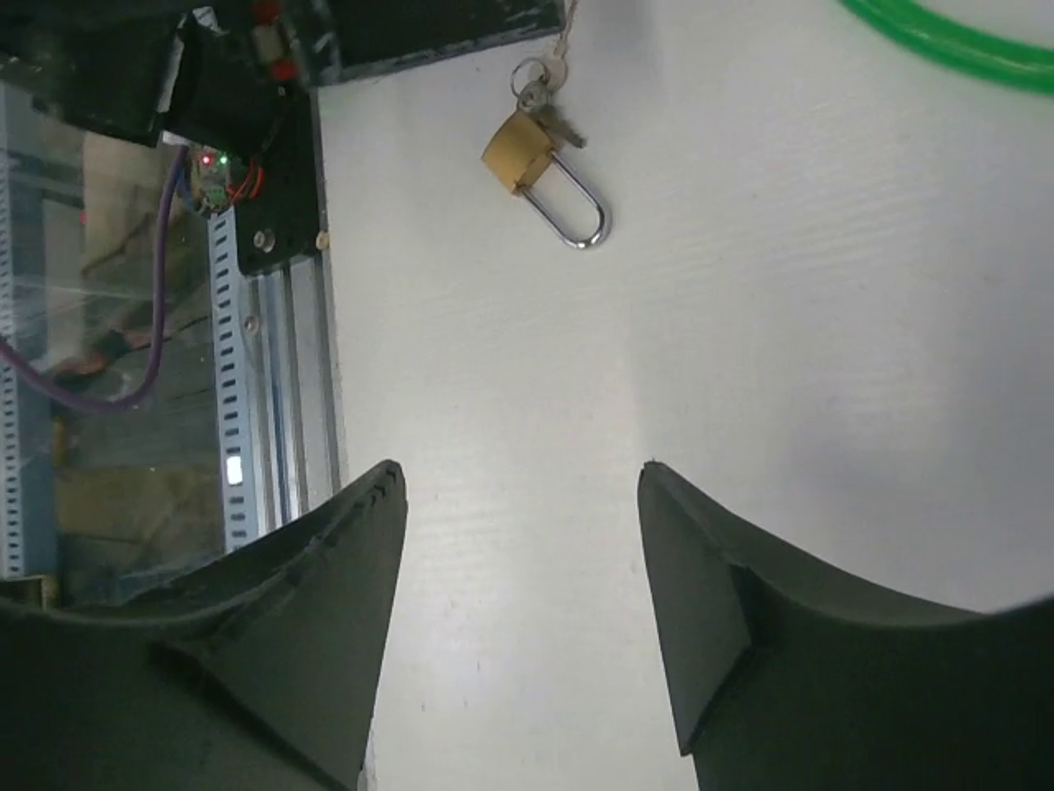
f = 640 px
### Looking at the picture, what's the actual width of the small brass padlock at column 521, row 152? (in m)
Probably around 0.02 m.

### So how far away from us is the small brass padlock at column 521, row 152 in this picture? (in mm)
It's roughly 289 mm from the lens.

